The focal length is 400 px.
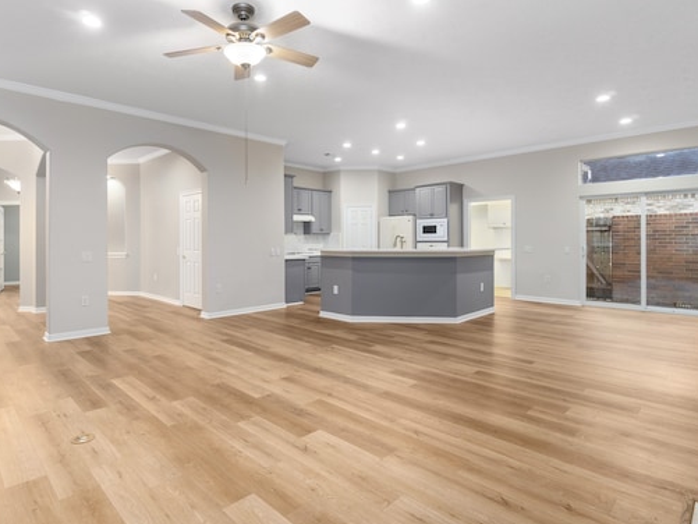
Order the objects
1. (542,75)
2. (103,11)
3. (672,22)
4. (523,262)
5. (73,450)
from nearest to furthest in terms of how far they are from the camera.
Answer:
(73,450), (103,11), (672,22), (542,75), (523,262)

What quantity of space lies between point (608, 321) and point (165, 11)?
667 centimetres

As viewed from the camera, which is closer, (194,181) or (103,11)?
(103,11)

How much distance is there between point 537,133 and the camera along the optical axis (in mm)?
7050

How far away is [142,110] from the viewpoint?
514 cm

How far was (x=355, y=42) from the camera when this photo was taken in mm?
3676

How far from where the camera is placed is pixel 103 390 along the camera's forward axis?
116 inches

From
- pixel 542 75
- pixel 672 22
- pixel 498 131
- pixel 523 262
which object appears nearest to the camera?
pixel 672 22

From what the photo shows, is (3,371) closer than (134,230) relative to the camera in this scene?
Yes

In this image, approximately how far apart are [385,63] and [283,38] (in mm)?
1112

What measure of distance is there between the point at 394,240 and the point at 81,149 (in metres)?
6.57

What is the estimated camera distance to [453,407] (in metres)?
2.82

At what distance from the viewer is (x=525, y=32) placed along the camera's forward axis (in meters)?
3.64

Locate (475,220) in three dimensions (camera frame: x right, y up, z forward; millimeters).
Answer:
(3411, 1106, 11277)

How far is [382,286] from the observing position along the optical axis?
591 centimetres

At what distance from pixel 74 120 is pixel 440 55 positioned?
425 centimetres

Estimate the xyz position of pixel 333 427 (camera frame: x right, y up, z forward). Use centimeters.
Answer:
(-10, -104, 247)

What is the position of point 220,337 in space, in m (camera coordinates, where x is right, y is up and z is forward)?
(-1.57, -0.93, 4.70)

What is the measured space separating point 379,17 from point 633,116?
483 centimetres

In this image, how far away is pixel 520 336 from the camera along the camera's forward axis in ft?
16.6

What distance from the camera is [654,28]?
3679 mm

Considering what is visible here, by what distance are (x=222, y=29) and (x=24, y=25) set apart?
5.92 feet
